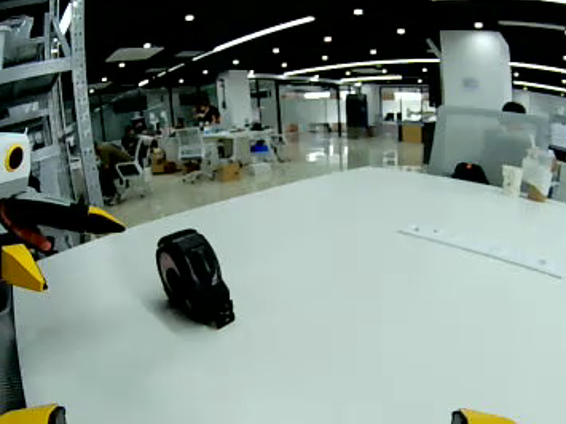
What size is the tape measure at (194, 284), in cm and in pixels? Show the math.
Actual size ≈ 9.8 cm
Edges: (176, 233), (208, 323)
Apparent size = sqrt((208 - 176)^2 + (323 - 233)^2) = 96 px
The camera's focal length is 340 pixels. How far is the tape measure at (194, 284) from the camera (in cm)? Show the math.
Distance = focal length * actual size / apparent size = 340 * 9.8 / 96 = 34.7 cm
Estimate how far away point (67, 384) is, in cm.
24.9
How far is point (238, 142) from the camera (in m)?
4.796
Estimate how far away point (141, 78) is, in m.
4.850
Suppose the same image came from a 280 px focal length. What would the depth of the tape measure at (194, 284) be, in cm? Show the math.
Distance = focal length * actual size / apparent size = 280 * 9.8 / 96 = 28.6 cm
